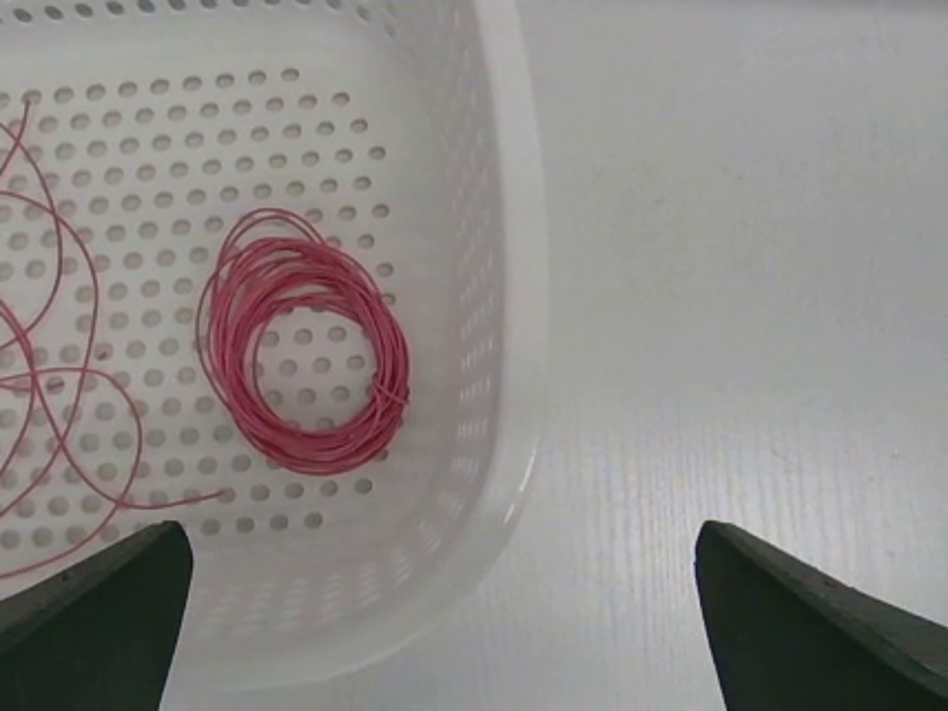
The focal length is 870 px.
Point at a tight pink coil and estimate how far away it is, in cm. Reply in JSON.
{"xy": [269, 275], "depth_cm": 30.0}
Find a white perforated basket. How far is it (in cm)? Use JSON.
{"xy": [306, 54], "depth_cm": 31.1}
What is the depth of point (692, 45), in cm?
31.1
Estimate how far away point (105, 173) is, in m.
0.311
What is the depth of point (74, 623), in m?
0.106
